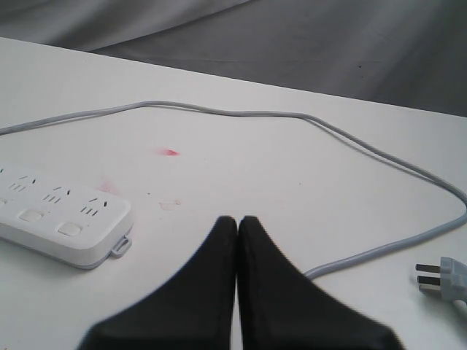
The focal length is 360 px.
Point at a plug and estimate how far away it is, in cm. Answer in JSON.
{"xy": [443, 277], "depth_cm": 28.9}
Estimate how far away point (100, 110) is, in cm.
56.8
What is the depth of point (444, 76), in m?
1.05
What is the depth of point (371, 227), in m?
0.38
